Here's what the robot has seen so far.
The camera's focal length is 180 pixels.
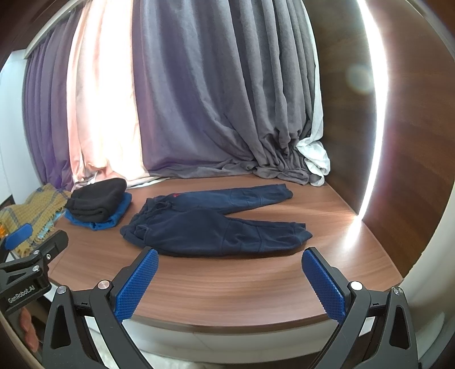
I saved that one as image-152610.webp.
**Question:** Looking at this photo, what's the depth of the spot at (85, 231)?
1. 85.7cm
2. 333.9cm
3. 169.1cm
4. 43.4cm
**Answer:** 4

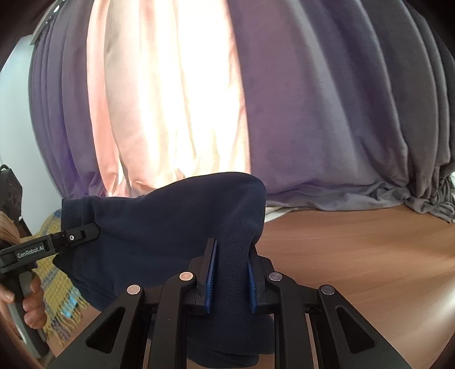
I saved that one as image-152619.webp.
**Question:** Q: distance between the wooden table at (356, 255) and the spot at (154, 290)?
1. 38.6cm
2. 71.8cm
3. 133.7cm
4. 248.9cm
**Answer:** 1

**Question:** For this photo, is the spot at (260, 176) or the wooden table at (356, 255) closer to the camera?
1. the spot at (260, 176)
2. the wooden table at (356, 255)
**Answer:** 2

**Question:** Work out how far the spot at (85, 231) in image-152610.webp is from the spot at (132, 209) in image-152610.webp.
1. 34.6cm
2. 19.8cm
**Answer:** 2

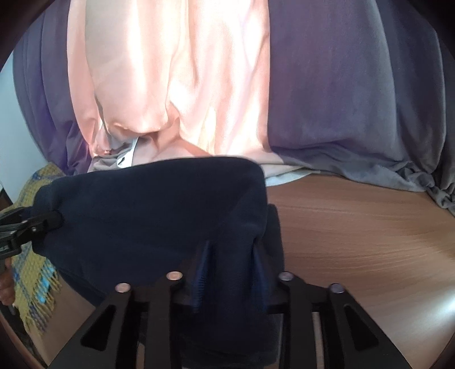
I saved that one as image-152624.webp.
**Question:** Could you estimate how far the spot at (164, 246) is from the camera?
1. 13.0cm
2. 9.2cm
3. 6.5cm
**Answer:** 1

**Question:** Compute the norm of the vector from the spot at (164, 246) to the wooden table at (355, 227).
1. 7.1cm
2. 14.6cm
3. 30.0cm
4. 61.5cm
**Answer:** 3

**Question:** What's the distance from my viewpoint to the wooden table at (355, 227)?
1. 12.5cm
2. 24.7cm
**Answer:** 2

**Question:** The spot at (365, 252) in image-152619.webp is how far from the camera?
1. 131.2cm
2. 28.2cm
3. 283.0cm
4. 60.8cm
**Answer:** 2

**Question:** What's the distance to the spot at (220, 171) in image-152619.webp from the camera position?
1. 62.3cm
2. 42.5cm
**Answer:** 2

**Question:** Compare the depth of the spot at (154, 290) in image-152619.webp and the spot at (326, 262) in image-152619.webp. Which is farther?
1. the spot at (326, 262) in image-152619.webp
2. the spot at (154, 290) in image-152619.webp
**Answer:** 1

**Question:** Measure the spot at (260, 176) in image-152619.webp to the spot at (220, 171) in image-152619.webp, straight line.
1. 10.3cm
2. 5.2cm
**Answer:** 1

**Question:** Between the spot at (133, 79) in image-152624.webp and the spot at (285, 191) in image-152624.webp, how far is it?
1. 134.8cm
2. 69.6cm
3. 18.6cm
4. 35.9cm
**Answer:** 4

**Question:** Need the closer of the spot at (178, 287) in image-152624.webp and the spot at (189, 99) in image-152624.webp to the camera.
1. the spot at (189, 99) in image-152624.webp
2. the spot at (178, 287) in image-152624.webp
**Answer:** 2

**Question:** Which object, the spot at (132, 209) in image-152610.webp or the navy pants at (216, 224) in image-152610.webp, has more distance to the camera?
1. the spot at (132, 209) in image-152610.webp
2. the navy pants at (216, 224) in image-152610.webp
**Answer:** 1

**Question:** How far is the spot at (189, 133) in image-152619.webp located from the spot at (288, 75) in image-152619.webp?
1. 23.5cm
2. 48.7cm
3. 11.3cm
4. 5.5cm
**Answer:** 1

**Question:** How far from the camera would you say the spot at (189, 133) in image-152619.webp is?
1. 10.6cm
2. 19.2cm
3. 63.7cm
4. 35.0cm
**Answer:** 4

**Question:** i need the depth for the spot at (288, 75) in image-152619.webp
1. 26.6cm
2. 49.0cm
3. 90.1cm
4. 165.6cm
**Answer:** 1

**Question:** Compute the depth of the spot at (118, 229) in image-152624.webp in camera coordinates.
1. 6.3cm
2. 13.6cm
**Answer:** 2

